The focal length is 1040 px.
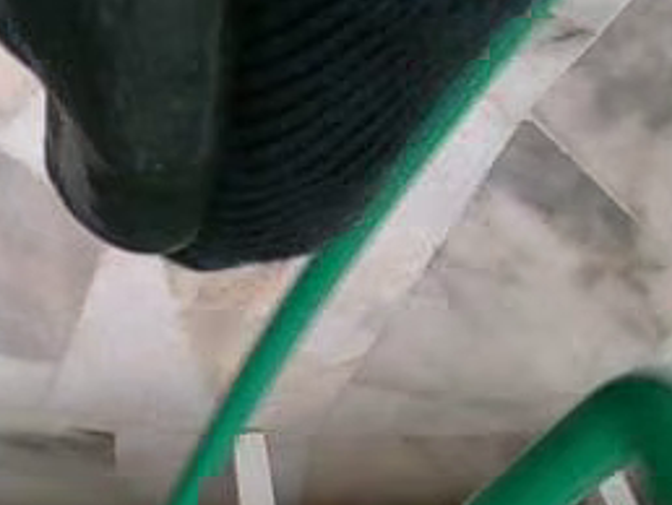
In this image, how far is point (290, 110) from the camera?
7.5 cm

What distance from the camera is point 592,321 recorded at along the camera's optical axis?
3.731 feet

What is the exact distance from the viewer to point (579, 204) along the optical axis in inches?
40.72

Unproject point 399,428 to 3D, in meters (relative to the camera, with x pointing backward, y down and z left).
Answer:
(-1.192, 0.195, -0.067)

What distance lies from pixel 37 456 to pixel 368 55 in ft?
3.67

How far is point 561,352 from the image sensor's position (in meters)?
1.16

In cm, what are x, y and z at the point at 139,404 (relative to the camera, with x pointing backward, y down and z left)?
(-109.4, 16.1, 20.7)

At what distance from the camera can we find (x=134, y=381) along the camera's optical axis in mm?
1070

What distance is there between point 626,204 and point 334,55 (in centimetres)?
100.8

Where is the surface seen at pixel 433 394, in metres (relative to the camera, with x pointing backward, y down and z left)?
(-1.167, 0.153, -0.101)

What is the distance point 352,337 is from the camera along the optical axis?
42.87 inches

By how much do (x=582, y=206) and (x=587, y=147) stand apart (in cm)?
6.8

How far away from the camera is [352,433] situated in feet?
3.88

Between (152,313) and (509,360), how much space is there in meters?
0.39

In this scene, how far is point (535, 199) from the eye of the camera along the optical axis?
3.345 feet

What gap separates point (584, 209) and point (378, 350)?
0.24 metres

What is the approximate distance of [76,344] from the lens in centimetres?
102.7
